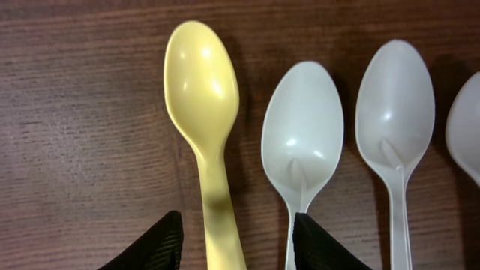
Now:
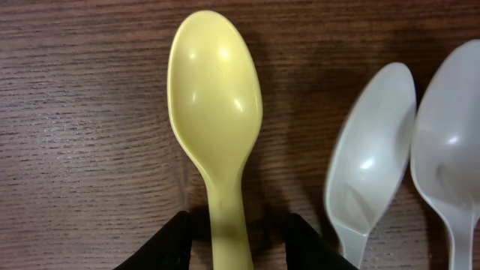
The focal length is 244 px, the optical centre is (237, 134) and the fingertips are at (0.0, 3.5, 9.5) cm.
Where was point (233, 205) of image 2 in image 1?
[218, 172]
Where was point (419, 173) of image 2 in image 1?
[363, 144]
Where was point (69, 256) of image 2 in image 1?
[85, 223]
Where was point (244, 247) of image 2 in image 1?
[230, 215]
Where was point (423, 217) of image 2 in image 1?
[371, 180]
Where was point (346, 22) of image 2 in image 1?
[303, 28]
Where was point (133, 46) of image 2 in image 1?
[135, 50]
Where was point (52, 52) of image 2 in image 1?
[68, 56]
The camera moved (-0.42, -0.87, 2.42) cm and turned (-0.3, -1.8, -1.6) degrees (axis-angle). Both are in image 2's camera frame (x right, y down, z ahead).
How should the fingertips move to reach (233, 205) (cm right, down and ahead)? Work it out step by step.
Match in image 1: (218, 172)
Lens distortion: small
Without the rotation = (218, 172) rotated by (0.3, 1.8, 1.6) degrees = (225, 170)
Disparity in y = 170 - 205 = -35 px
Pixels from centre = 170 - 134 = 36 px
Depth = (focal length * move down - pixels from centre * move ahead) / disparity = (244 * (-0.87) - 36 * 2.42) / (-35) = (-212.28 - 87.12) / (-35) = -299.4 / (-35) = 8.6 cm
Right of the camera = (x - centre x) * depth / focal length = (233 - 237) * 8.6 / 244 = -0.1 cm
Down from the camera = (y - centre y) * depth / focal length = (205 - 134) * 8.6 / 244 = 2.5 cm
Offset = (right, down, depth) - fingertips = (-0.1, 2.5, 8.6) - (0.0, 3.5, 9.5) = (-0.1, -1.0, -0.9) cm
Would closing now pinch that exact spot? maybe
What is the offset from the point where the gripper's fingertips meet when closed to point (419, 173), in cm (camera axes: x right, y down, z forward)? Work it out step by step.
Match in image 1: (363, 144)
Lens distortion: small
Without the rotation = (363, 144) rotated by (0.3, 1.8, 1.6) degrees = (373, 147)
Disparity in x = 373 - 419 = -46 px
Pixels from centre = 373 - 237 = 136 px
Depth = (focal length * move right - pixels from centre * move ahead) / disparity = (244 * (-0.42) - 136 * 2.42) / (-46) = (-102.48 - 329.12) / (-46) = -431.6 / (-46) = 9.4 cm
Right of the camera = (x - centre x) * depth / focal length = (419 - 237) * 9.4 / 244 = 7.0 cm
Down from the camera = (y - centre y) * depth / focal length = (173 - 134) * 9.4 / 244 = 1.5 cm
Offset = (right, down, depth) - fingertips = (7.0, 1.5, 9.4) - (0.0, 3.5, 9.5) = (7.0, -2.0, -0.1) cm
Would closing now pinch that exact spot? no
